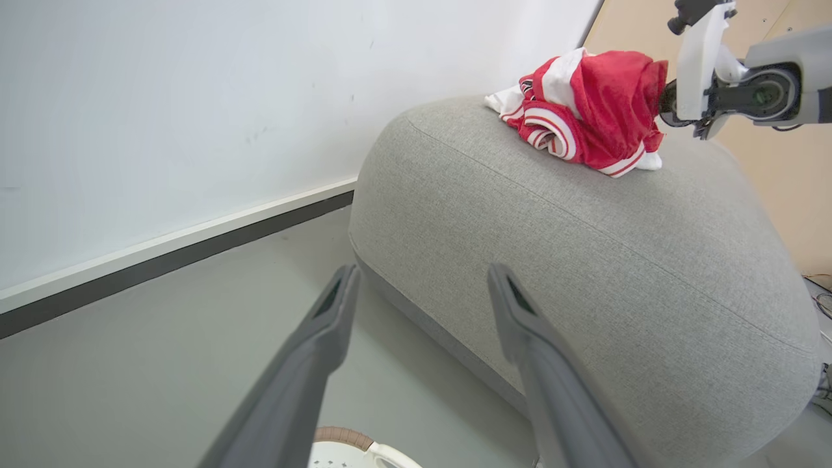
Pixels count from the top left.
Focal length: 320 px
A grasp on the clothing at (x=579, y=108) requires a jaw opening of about 116 mm.
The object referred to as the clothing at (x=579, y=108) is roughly 192 mm long.
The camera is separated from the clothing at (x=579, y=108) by 319 mm.
